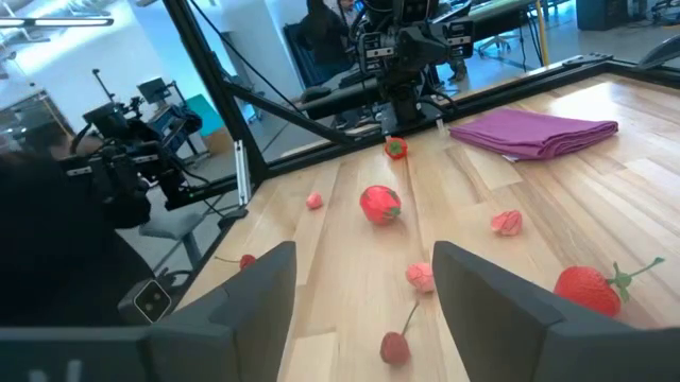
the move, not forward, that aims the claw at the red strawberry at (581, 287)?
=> Right by 157 millimetres; down by 88 millimetres.
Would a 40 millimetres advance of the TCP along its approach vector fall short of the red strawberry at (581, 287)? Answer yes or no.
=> Yes.
